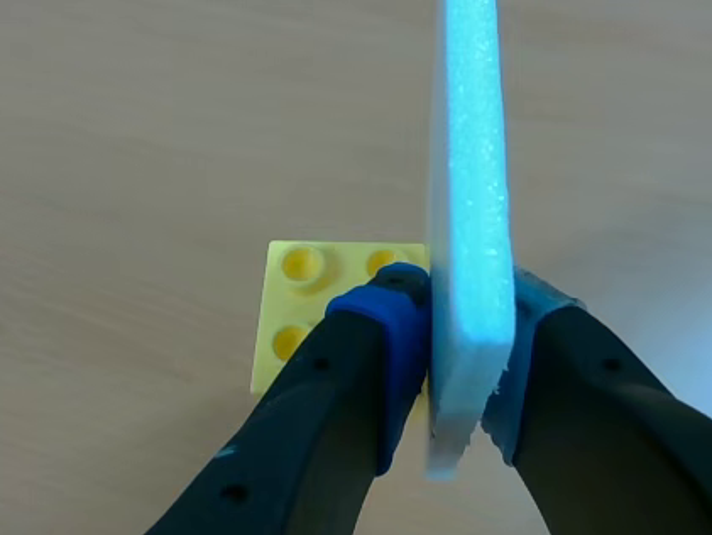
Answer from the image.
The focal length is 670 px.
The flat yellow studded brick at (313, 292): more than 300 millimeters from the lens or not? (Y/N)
N
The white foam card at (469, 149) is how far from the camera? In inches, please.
3 inches
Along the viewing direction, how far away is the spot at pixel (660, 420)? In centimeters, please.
7 centimeters
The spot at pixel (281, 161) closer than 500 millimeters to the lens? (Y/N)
Y
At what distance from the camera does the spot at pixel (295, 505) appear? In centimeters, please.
7 centimeters
